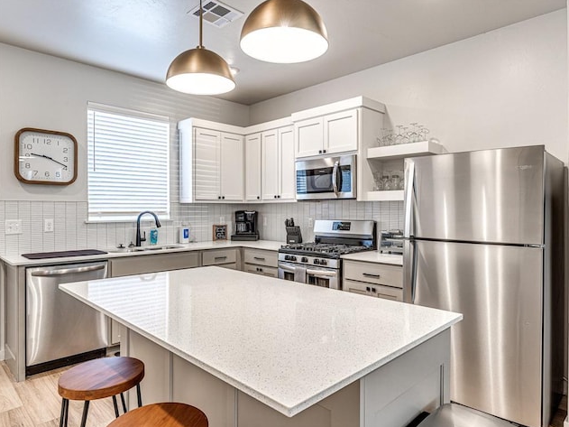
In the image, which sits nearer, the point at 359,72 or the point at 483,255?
the point at 483,255

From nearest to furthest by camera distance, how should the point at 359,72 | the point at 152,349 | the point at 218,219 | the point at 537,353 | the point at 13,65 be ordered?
the point at 152,349 → the point at 537,353 → the point at 13,65 → the point at 359,72 → the point at 218,219

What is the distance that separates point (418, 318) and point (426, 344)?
4.0 inches

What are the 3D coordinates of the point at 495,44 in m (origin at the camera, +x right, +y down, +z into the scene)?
(1.69, -1.35, 3.13)

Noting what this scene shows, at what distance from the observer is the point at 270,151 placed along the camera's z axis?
4549 millimetres

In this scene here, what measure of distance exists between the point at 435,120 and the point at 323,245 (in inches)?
62.4

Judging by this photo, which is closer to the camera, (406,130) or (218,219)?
(406,130)

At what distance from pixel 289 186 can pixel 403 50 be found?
1.76 m

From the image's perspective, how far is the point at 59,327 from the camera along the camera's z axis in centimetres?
317

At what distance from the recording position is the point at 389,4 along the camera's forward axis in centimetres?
272

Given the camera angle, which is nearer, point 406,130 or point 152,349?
point 152,349

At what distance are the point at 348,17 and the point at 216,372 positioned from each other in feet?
8.94

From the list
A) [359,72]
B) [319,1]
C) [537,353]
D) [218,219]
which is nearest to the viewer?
[537,353]

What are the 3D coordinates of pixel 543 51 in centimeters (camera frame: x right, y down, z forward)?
(191, -119, 289)

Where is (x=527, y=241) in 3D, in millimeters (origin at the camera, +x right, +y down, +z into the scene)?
(1393, 160, 2240)

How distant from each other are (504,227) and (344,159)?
1.65 metres

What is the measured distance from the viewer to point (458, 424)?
1.28 m

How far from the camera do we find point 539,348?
223 cm

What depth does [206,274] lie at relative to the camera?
95.9 inches

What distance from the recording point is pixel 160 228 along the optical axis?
4361mm

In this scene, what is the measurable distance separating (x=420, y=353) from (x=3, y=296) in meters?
3.47

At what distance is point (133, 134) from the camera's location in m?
4.18

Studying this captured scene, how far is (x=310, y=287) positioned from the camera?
82.7 inches
